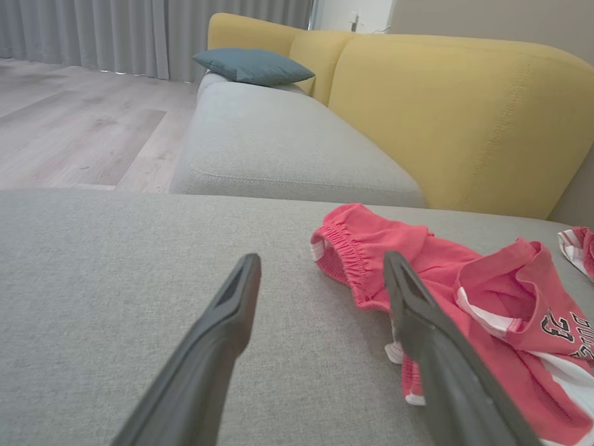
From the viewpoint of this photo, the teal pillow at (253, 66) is 157 cm away.
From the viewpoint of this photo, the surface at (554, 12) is 78 cm away.
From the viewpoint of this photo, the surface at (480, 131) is 63 cm away.
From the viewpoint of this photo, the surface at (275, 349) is 22 cm away.
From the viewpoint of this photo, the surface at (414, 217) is 47 cm away.
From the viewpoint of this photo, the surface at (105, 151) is 145 cm away.
